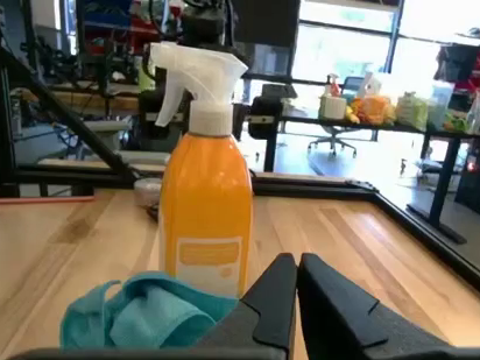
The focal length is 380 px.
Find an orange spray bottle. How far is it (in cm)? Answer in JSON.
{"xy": [205, 192], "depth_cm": 25.7}
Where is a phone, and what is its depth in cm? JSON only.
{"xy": [13, 193], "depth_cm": 64.0}
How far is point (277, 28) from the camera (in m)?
3.145
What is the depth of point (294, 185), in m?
0.807
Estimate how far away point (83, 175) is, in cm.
71.8
